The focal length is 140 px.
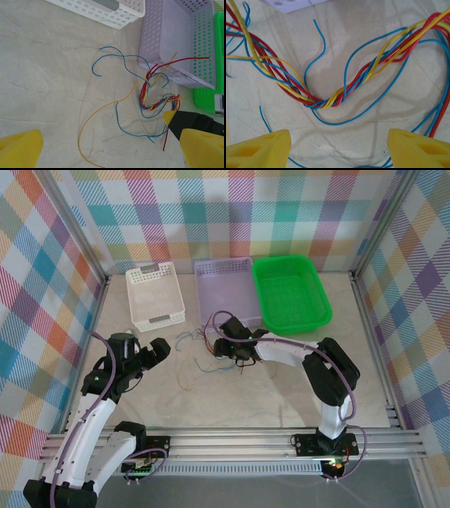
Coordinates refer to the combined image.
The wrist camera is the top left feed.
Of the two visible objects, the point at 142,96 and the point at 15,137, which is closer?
the point at 15,137

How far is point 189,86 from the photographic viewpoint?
43.1 centimetres

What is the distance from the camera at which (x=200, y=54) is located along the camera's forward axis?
47.0 centimetres

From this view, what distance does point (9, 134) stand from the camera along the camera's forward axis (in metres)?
0.20

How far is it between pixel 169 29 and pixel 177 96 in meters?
0.23

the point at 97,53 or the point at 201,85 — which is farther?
the point at 201,85

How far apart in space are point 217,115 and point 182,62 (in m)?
0.25

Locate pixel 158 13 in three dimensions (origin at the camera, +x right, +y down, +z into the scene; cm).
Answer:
(12.0, -17.4, 33.2)

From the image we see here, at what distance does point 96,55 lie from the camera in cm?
30.3

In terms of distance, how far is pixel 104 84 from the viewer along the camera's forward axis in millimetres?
302

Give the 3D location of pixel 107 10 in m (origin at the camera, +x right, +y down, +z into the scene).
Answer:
(-0.005, -0.146, 0.269)

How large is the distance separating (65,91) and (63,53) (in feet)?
0.24

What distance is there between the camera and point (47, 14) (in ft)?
0.86

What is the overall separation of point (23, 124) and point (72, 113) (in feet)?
0.26

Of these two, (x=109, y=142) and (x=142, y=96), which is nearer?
(x=109, y=142)

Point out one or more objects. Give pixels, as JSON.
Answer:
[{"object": "long yellow strand", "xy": [82, 129]}, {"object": "blue strand", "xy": [108, 54]}]

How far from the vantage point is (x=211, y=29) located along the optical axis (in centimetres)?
45.6

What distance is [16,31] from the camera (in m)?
0.23
